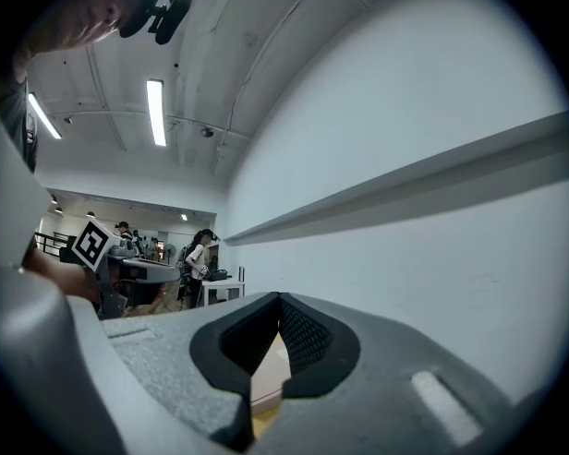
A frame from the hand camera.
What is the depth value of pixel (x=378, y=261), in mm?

About 574 mm

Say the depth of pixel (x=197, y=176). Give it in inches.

About 115.4 in

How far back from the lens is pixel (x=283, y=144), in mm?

About 1138 mm

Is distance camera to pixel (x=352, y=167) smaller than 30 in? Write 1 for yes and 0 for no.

1

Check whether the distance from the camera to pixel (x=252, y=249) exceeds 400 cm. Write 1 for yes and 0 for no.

0

